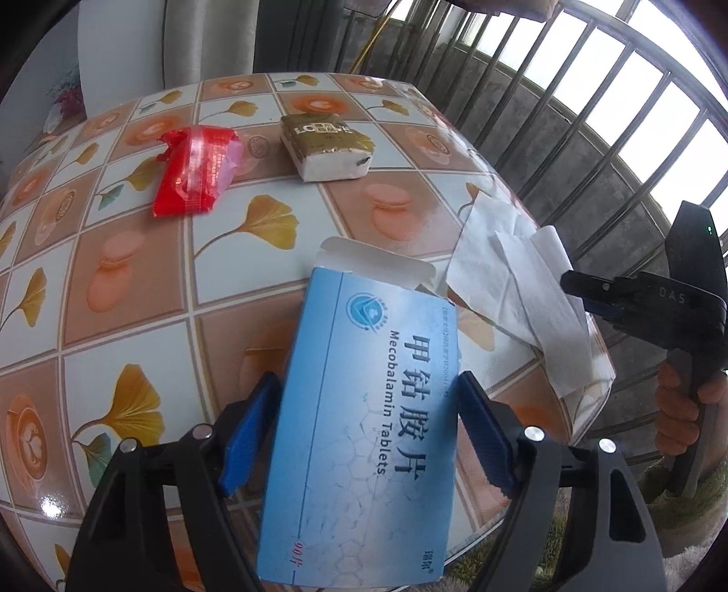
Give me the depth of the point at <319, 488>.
That's 7.0cm.
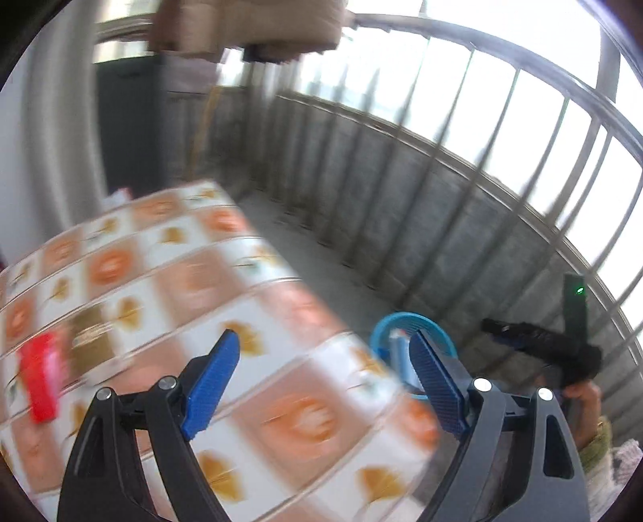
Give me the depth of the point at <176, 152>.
That's 117.6cm.
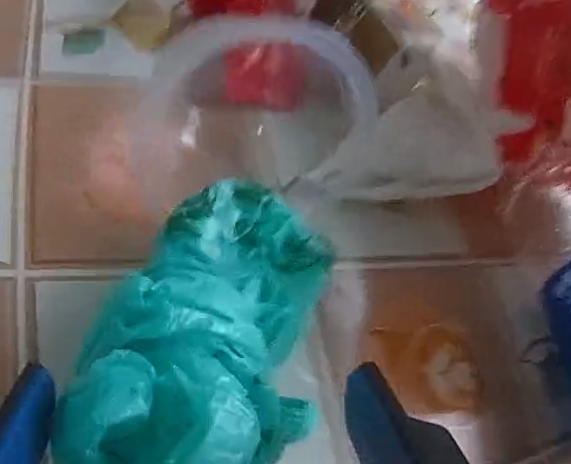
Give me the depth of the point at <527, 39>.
That's 24.3cm.
